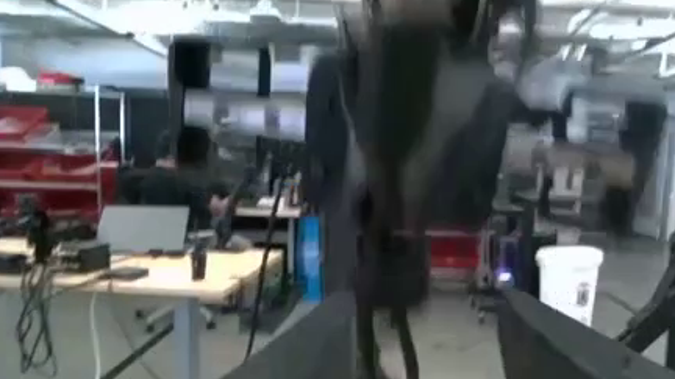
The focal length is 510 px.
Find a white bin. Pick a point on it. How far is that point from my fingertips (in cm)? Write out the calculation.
Where the fingertips would meet: pixel (432, 315), depth ≈ 11.0 cm
White bin: pixel (566, 262), depth ≈ 352.4 cm
Ahead = object depth − fingertip depth = 352.4 − 11.0 = 341.4 cm
Right of the fingertips ≈ 125.1 cm
Down from the fingertips ≈ 22.8 cm
Straight-line distance = √(ahead² + right² + down²) = √(341.4² + 125.1² + 22.8²) = 364.3 cm
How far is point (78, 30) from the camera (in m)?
4.349
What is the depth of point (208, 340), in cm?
303.0
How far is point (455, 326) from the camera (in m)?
3.612
